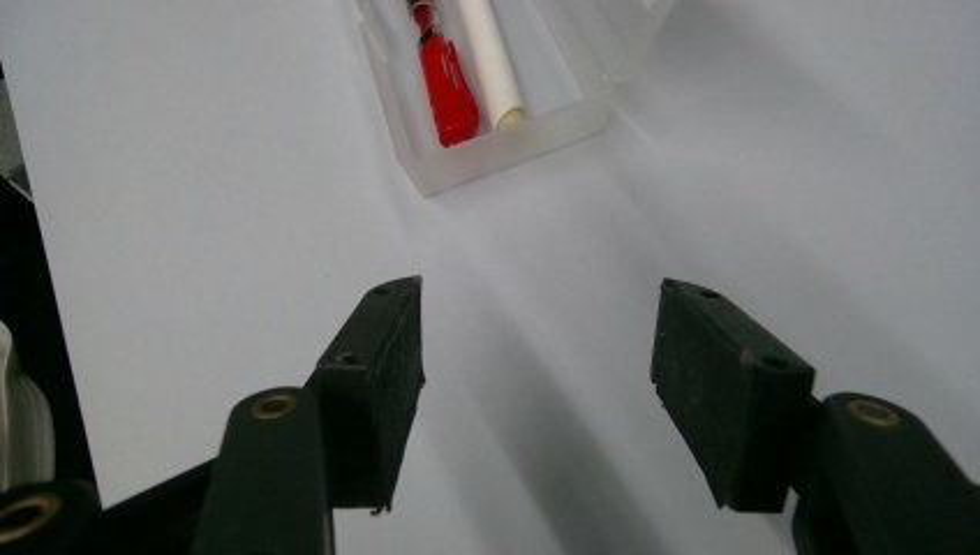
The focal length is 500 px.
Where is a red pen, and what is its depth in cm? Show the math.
Pixel: (451, 98)
Endpoints: (422, 75), (461, 65)
Apparent span = √((461 − 422)² + (75 − 65)²) = 40 px
Physical span ≈ 1.5 cm
Depth = focal length × physical span / apparent span = 500 × 1.5 / 40 = 18.8 cm
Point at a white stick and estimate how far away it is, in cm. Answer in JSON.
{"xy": [495, 75], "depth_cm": 19.0}
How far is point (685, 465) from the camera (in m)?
0.129
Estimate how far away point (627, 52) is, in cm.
18.5
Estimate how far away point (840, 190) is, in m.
0.149
